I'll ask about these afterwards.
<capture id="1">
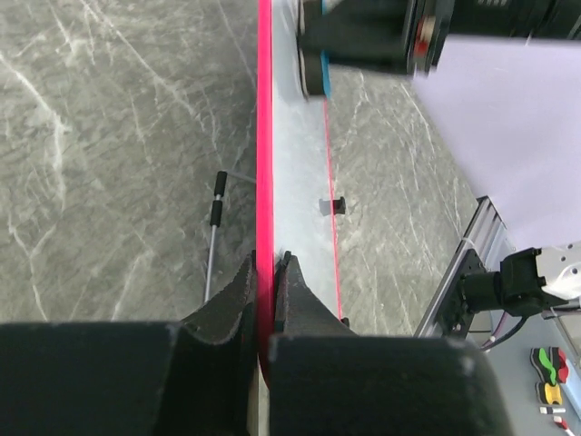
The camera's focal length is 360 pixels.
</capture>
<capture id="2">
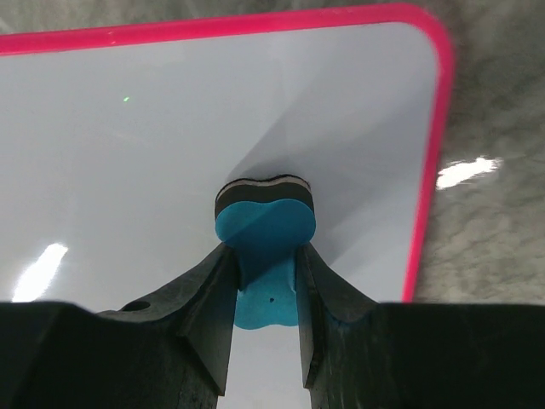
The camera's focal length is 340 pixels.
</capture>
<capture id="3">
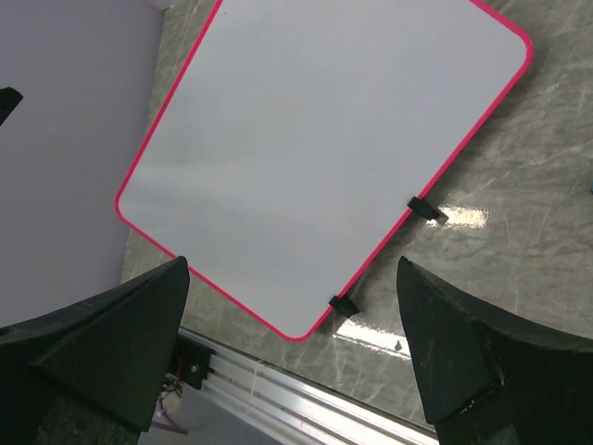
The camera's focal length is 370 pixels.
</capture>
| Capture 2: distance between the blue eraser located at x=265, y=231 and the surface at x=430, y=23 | 10.1 cm |
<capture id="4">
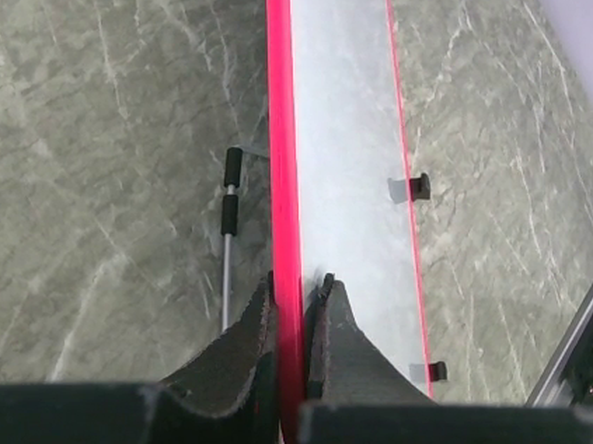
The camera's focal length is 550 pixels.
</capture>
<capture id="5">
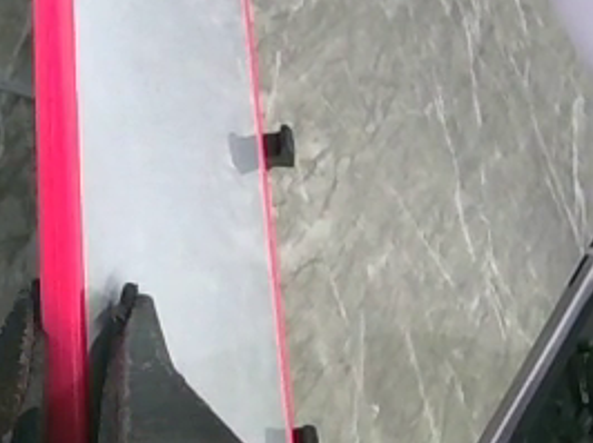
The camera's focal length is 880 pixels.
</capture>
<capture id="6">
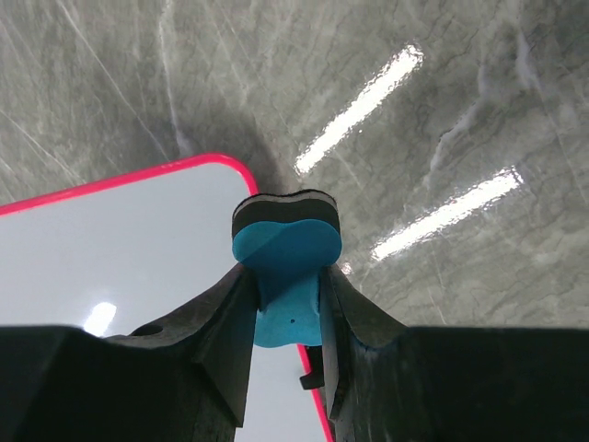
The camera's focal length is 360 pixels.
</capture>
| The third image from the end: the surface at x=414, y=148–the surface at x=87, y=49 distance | 27.6 cm |
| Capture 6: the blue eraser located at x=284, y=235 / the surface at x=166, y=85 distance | 17.8 cm |
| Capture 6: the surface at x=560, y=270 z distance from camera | 17.5 cm |
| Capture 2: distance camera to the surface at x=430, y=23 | 12.6 cm |
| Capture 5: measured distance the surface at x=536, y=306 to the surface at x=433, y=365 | 13.3 cm |
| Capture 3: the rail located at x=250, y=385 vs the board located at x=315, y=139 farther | the rail |
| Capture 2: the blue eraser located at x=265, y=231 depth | 12.8 cm |
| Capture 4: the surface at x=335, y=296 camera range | 12.7 cm |
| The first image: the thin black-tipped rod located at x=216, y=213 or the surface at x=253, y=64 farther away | the surface at x=253, y=64 |
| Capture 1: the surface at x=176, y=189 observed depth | 34.8 cm |
